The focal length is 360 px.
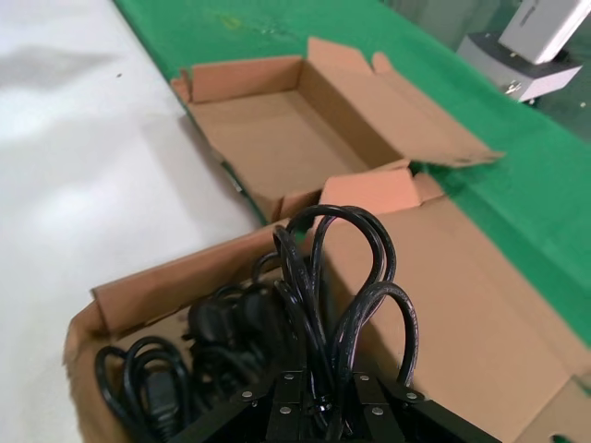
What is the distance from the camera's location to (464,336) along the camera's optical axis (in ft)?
1.145

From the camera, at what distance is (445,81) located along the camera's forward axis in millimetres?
692

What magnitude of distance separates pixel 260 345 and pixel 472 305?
23.0 centimetres

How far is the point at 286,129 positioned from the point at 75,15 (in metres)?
0.429

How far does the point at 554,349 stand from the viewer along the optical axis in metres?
0.364

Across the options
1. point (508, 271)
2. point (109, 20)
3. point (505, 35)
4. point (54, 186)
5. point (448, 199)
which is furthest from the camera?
point (505, 35)

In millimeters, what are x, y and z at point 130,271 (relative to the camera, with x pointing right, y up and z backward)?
(-159, -46, -343)

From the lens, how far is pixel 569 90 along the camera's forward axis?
2.596 m

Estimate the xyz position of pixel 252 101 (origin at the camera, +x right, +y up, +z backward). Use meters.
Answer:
(-0.066, 0.179, -0.527)

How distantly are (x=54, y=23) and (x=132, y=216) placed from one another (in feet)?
1.392

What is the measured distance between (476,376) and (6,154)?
1.769ft

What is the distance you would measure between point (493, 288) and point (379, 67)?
17.86 inches

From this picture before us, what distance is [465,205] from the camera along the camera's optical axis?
1.573 ft

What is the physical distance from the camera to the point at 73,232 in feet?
1.175

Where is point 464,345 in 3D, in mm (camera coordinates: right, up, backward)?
(159, -116, -342)

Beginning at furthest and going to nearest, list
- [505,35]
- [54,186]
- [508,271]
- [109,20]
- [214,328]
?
1. [505,35]
2. [109,20]
3. [508,271]
4. [54,186]
5. [214,328]

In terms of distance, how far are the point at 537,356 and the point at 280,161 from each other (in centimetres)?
35.1

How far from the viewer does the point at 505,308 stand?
0.380m

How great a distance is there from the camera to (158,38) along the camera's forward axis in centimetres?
59.4

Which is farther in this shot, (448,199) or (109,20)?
(109,20)

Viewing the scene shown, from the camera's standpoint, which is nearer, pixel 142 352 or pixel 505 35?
pixel 142 352

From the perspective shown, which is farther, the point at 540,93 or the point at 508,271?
the point at 540,93

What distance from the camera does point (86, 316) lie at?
26.7cm
